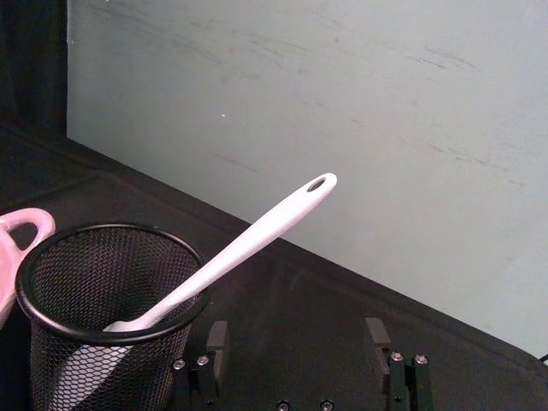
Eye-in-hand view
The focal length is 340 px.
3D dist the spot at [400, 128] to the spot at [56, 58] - 754 millimetres.
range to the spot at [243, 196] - 783 millimetres.
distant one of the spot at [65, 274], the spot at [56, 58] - The spot at [56, 58].
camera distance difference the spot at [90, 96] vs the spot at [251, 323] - 509 millimetres.
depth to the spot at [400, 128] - 626 millimetres.
